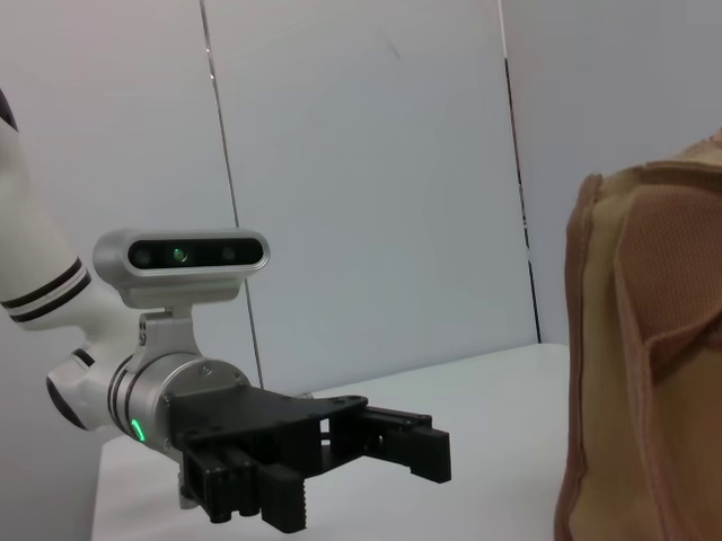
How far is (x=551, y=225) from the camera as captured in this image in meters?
0.903

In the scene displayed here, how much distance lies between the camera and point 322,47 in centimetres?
85.9

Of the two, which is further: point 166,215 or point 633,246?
point 166,215

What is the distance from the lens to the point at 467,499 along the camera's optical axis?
48.6cm

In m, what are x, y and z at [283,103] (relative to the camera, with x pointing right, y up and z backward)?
(-0.105, 0.209, -0.845)

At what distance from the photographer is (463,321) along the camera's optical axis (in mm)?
929

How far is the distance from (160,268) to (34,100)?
56.0 cm

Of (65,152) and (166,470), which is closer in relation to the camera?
(166,470)

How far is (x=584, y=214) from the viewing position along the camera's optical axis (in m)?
0.311

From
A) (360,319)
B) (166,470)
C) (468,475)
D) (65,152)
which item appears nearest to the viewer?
(468,475)

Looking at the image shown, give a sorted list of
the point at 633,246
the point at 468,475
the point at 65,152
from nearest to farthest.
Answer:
the point at 633,246 → the point at 468,475 → the point at 65,152

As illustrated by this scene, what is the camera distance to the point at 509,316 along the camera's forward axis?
3.117 feet

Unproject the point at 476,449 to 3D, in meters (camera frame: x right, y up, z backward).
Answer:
(0.092, -0.151, -0.584)

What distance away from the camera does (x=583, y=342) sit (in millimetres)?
306

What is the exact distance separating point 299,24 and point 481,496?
61.3 centimetres

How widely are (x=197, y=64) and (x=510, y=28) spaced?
41.4cm

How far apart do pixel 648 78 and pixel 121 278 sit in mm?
610

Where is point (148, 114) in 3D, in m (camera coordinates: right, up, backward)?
(-0.255, 0.183, -0.797)

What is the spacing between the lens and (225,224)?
82.6 centimetres

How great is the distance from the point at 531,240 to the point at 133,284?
71.2 centimetres

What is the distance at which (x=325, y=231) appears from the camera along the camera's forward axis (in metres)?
0.864

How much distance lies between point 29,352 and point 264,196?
317 millimetres
